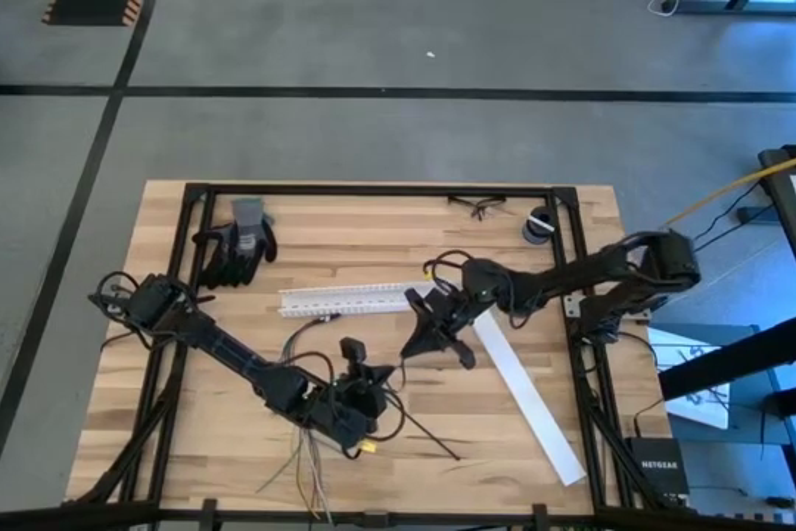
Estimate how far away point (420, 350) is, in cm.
84.7
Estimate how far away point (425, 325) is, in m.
0.85
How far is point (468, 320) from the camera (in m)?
0.85
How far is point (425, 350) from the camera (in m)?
0.85
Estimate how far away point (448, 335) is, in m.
0.82
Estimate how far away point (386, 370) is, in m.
0.90
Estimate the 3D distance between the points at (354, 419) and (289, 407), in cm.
10.6
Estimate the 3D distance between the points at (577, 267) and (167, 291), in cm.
63.4
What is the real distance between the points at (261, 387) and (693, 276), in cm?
66.4
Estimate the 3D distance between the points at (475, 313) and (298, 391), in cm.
33.7
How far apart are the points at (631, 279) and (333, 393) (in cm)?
51.2
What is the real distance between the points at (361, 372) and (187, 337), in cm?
31.7
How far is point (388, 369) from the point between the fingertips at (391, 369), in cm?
1.9
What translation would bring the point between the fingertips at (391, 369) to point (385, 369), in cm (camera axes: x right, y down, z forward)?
-1.2, -0.4, -1.9
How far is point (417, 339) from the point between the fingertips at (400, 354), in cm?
4.2
